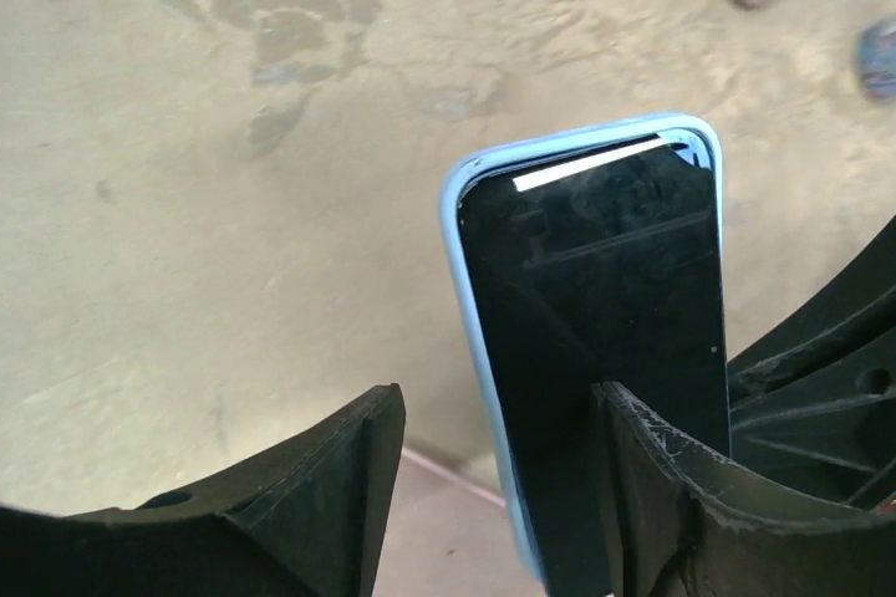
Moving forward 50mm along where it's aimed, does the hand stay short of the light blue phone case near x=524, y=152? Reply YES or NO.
NO.

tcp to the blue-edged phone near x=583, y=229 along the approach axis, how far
Close to 20mm.

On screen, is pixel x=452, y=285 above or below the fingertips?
Pixel x=452, y=285 appears above the fingertips in the picture.

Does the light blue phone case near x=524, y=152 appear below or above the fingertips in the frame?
The light blue phone case near x=524, y=152 appears above the fingertips in the frame.

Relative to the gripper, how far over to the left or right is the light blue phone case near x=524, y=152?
It's 7mm to the right.

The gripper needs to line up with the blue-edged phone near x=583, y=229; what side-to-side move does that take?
About 21mm to the right.

